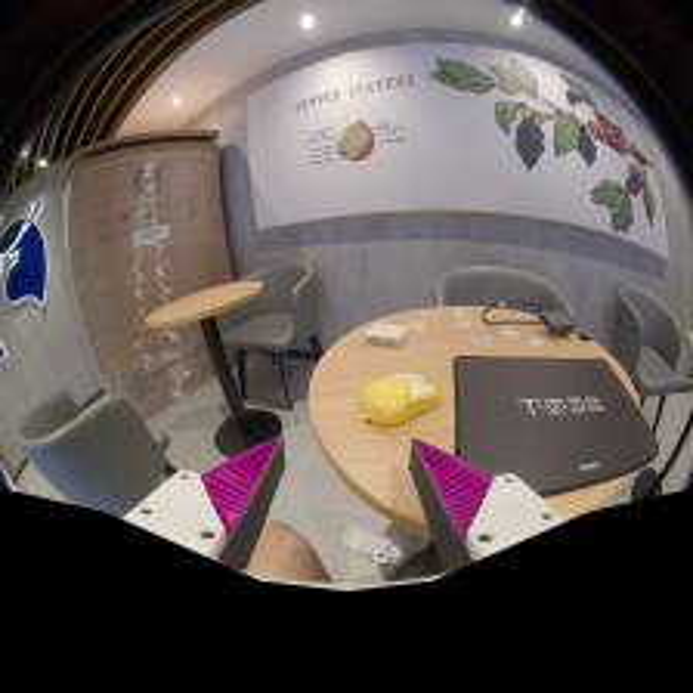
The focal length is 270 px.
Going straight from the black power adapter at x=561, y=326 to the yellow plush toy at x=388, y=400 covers 15.4 in.
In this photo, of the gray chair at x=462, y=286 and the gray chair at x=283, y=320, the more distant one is the gray chair at x=283, y=320.
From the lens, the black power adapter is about 15.3 in away.
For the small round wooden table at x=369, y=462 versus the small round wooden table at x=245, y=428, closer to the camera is the small round wooden table at x=369, y=462.
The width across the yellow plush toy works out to 1.9 in.
